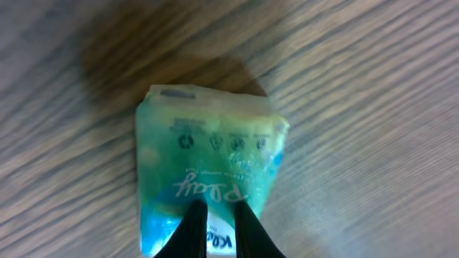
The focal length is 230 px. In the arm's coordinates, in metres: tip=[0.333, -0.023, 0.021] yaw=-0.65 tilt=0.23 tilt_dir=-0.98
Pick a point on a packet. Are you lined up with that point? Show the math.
Packet: pixel (211, 132)
Where the gripper would land: (227, 213)
Offset right in the picture ~ -0.004 m
Offset up in the picture ~ 0.036 m
Picture right, in the arm's axes = (cos(yaw), sin(yaw)) = (cos(-0.65), sin(-0.65)) = (0.796, -0.605)
Picture up, in the arm's axes = (-sin(yaw), cos(yaw)) = (0.605, 0.796)
Move = offset right * picture right + offset up * picture up = -0.004 * (0.796, -0.605) + 0.036 * (0.605, 0.796) = (0.019, 0.031) m
Target = tip + move = (0.333, -0.023) + (0.019, 0.031) = (0.352, 0.008) m
Length of the move = sqrt(0.019**2 + 0.031**2) = 0.036 m
Lined up (within 0.02 m)? 0.036 >= 0.02, so no
